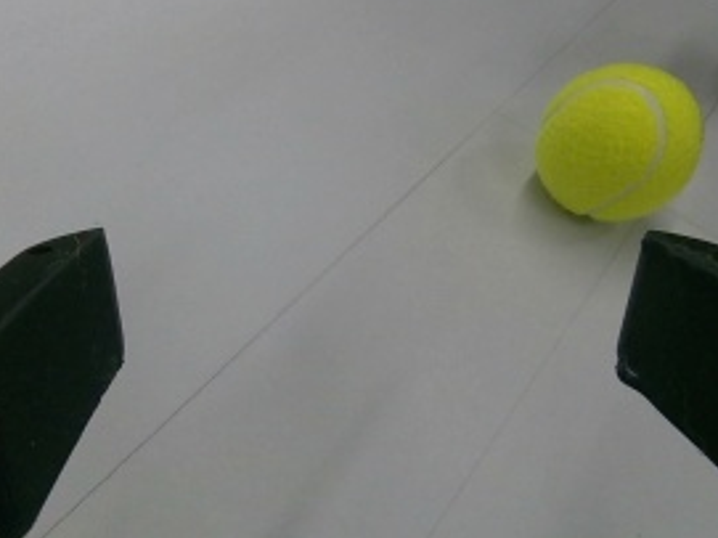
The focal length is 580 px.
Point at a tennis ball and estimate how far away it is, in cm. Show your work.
Pixel: (621, 139)
Edge pixels: (618, 64), (618, 221)
Apparent size = 221 - 64 = 157 px
Actual size ≈ 6.4 cm
Depth = focal length × actual size / apparent size = 580 × 6.4 / 157 = 23.6 cm
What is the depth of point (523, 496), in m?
0.195
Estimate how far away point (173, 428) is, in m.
0.195
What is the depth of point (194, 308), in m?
0.222
